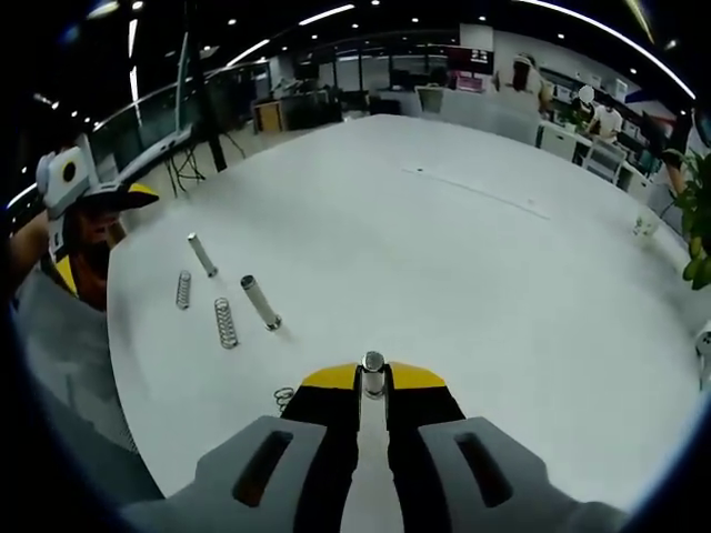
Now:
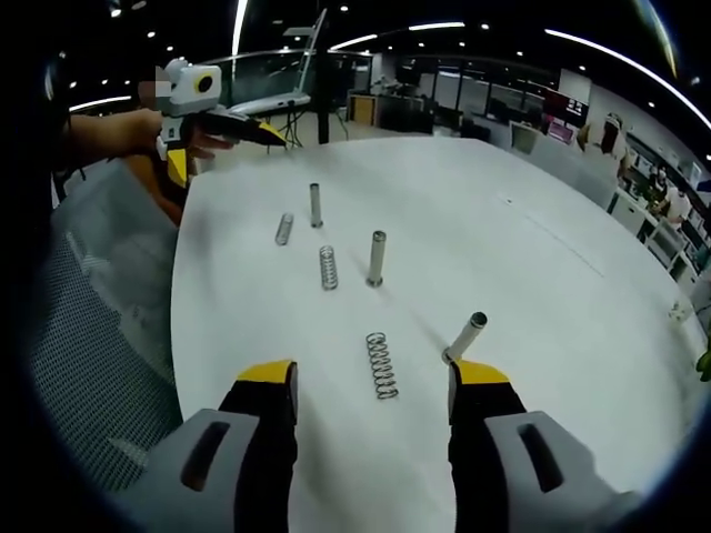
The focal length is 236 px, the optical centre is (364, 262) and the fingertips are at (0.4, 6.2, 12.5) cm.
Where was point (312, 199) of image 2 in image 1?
[196, 251]
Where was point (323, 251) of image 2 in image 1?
[218, 305]
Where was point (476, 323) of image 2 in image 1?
[370, 370]
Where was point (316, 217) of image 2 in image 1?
[207, 266]
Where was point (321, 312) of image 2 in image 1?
[228, 375]
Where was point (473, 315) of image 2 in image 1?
[367, 359]
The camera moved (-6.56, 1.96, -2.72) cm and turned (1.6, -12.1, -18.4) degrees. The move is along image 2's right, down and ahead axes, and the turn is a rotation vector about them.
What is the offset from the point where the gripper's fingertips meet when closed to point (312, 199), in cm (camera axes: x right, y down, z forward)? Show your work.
In image 1: (196, 251)
Lens distortion: too large to triangulate
Estimated depth: about 27.9 cm
Right of the camera: about -6.4 cm
Down from the camera: about -7.8 cm
From the fingertips = (right, down, depth) - fingertips = (-6.4, -7.8, 27.9) - (0.4, 6.2, 12.5) = (-6.8, -14.0, 15.4) cm
If I closed now, would that point be between the fingertips? no
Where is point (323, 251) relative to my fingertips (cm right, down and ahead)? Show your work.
In image 1: (218, 305)
Lens distortion: too large to triangulate
Estimated depth: about 26.1 cm
Right of the camera = (x - centre x) * depth / focal length = (323 - 364) * 26.1 / 236 = -4.5 cm
Down from the camera = (y - centre y) * depth / focal length = (251 - 262) * 26.1 / 236 = -1.2 cm
From the fingertips = (right, down, depth) - fingertips = (-4.5, -1.2, 26.1) - (0.4, 6.2, 12.5) = (-4.9, -7.4, 13.6) cm
If I closed now, would that point be between the fingertips? no
